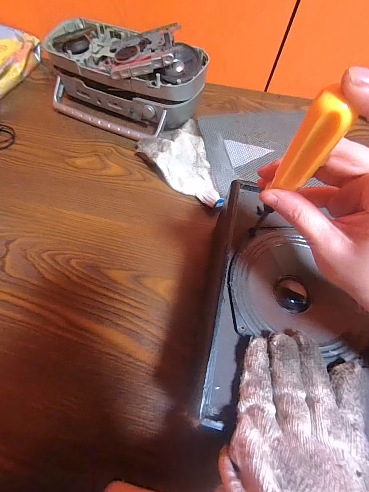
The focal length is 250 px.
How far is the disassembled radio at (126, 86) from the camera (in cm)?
43.4
